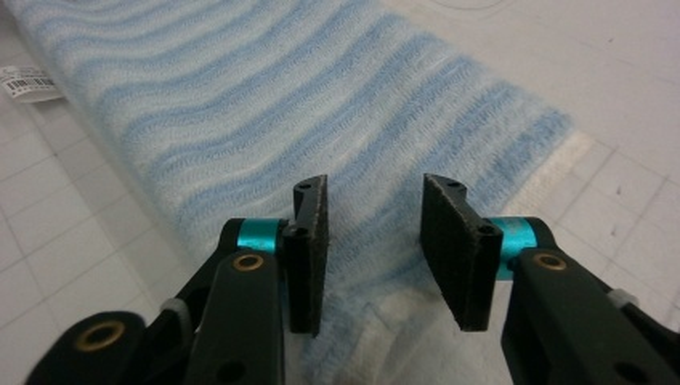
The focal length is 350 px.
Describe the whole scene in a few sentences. A blue and white striped cloth lies on a pale surface marked with grid lines. Two black gripper fingers with shiny teal parts reach in from the bottom of the view, open over the near end of the cloth. A white tag with a barcode sticks out at the left edge.
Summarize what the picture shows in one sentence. An open black gripper is positioned over a striped towel on a light-colored surface.
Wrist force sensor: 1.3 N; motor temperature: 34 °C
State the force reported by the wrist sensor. 1.3 N
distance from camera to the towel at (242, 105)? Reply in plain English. Looks like 15.2 centimeters.
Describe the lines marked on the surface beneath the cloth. Thin lines cross to form a grid on the pale surface.
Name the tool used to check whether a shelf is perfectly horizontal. A spirit level
